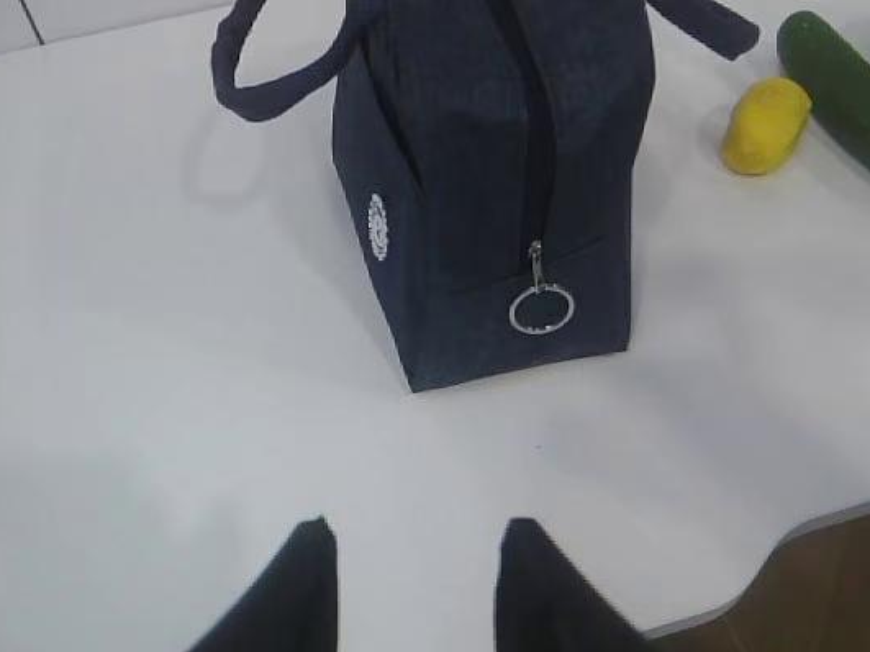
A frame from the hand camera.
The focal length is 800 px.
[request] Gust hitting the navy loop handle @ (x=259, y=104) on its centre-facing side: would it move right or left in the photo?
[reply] left
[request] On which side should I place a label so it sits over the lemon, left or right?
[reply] right
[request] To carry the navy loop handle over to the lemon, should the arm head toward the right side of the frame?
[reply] yes
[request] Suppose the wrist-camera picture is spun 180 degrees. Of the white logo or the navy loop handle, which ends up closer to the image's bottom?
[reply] the navy loop handle
